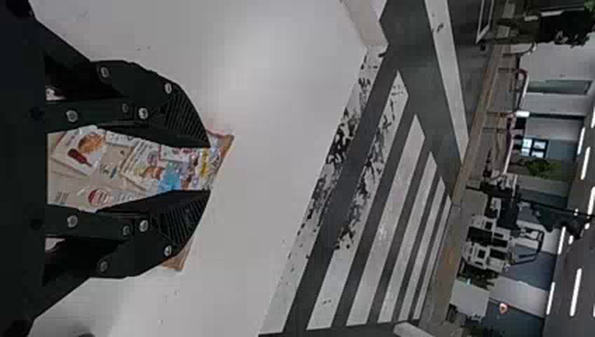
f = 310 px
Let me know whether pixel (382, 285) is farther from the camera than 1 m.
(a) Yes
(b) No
(a) Yes

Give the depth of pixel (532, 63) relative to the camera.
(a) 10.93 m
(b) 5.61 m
(a) 10.93 m

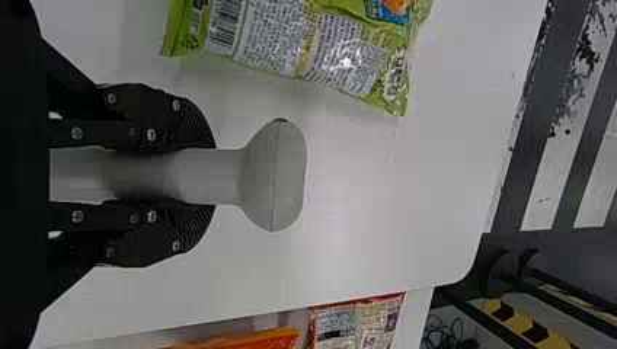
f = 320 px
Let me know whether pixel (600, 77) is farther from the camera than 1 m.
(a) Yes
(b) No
(a) Yes

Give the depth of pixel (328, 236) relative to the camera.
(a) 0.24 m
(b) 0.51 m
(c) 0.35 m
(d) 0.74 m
(c) 0.35 m

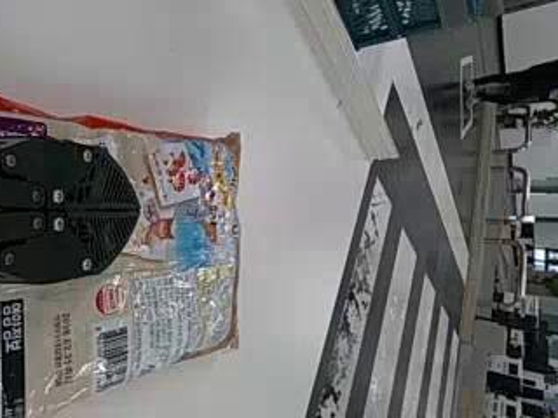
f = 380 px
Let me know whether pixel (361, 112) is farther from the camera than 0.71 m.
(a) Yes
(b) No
(b) No

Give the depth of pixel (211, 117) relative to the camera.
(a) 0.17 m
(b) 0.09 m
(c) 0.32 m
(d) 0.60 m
(c) 0.32 m

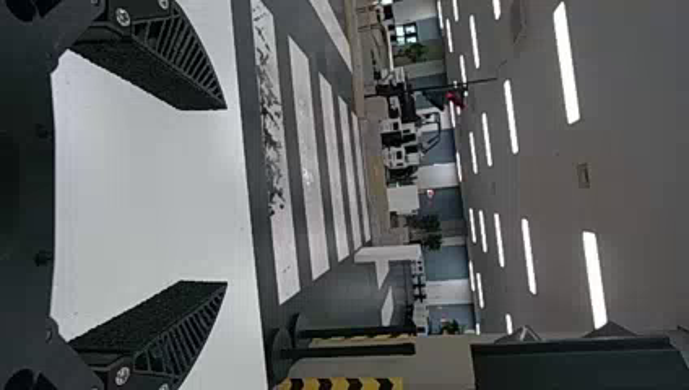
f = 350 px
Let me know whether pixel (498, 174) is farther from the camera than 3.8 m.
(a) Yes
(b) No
(a) Yes

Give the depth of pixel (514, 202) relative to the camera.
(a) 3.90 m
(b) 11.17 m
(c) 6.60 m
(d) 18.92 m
(c) 6.60 m

